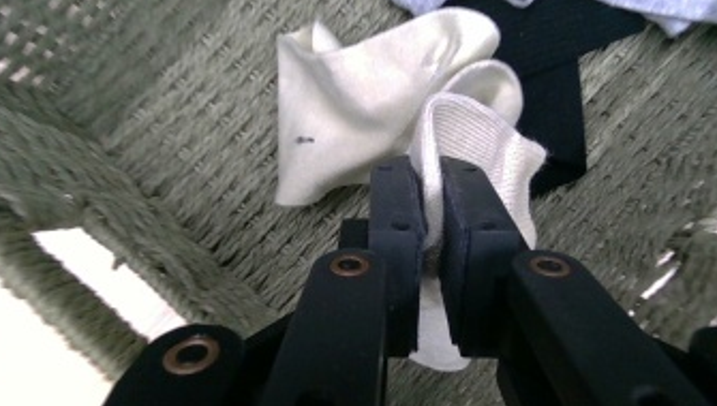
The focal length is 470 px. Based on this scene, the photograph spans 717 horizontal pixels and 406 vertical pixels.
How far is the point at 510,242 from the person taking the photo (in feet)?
0.269

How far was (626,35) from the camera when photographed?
8.32 inches

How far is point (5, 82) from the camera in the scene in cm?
21.0

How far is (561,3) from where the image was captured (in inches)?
8.16

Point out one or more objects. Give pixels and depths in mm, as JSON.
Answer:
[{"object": "cream sock", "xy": [367, 116], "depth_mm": 182}]

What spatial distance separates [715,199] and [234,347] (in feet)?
0.568

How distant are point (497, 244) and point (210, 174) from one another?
0.182 metres

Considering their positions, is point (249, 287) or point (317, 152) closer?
point (317, 152)

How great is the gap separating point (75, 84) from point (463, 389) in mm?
244

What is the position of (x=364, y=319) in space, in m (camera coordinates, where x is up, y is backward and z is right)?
(-0.016, -0.065, 0.001)

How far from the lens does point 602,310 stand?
63mm

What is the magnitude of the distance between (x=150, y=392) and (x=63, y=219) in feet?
0.418

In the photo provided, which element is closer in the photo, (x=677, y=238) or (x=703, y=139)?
(x=677, y=238)

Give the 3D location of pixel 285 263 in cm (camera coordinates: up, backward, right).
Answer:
(-3.0, -23.2, -3.5)

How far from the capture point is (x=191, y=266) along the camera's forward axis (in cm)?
19.9

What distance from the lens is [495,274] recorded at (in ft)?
0.273

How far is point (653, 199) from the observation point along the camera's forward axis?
0.664 ft

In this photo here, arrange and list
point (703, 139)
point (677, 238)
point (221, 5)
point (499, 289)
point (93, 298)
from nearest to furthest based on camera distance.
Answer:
point (499, 289) → point (93, 298) → point (677, 238) → point (703, 139) → point (221, 5)
